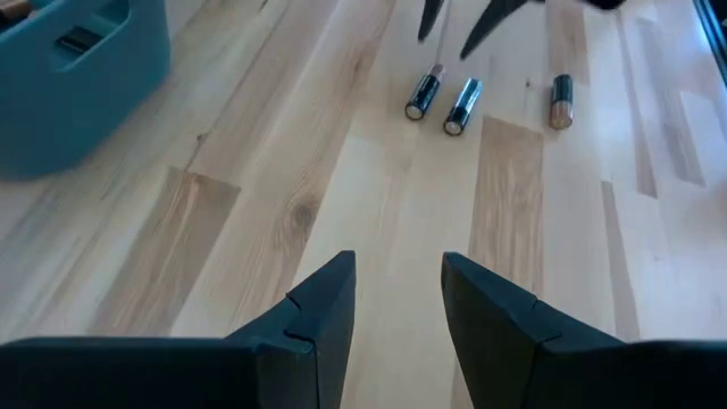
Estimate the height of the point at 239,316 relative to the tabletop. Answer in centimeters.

0.0

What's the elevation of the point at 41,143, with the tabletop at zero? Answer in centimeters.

2.7

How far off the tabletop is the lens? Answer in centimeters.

18.0

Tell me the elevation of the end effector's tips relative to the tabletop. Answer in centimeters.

7.9

